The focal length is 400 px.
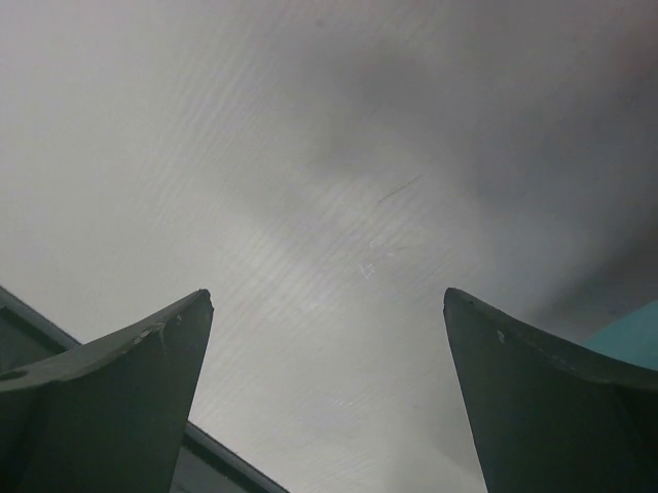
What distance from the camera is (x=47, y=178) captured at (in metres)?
0.240

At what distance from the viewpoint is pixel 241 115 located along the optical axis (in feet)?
0.614

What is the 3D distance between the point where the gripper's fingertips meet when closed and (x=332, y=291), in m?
0.075

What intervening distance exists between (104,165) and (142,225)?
0.039 metres

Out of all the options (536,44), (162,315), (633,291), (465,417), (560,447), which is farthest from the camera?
(465,417)

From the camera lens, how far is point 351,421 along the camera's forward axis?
27.6 centimetres

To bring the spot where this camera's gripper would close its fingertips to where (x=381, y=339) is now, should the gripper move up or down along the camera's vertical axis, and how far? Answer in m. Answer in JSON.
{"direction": "down", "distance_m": 0.033}

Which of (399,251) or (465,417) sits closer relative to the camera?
(399,251)

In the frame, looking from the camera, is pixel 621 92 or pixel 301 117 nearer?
pixel 621 92

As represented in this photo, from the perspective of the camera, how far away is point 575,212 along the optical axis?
0.168 meters

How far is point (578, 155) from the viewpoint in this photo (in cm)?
15.7

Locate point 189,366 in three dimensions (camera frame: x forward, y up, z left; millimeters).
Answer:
(127, -36, 45)

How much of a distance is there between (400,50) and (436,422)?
0.215 metres

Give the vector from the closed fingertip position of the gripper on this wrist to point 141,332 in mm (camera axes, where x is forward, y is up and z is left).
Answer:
(-48, -3, 47)

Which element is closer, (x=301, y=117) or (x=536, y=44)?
(x=536, y=44)

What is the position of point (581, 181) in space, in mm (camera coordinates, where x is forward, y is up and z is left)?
(161, 29, -102)

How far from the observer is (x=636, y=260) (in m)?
0.171

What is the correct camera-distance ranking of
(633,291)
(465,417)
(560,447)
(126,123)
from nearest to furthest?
(560,447), (633,291), (126,123), (465,417)

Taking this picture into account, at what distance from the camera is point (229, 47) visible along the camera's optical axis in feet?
0.568

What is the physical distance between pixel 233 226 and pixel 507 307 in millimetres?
149

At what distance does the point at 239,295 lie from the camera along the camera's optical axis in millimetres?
245

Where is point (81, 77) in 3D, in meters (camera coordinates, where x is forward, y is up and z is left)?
(0.200, 0.088, 0.125)

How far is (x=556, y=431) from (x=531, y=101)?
0.407 ft

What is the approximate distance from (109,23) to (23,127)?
9.2cm

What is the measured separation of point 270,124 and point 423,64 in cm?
7.2

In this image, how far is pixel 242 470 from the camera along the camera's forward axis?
0.355 meters

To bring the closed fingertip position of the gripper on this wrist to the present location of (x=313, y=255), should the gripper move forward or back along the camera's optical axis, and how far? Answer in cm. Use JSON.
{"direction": "forward", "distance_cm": 6.6}
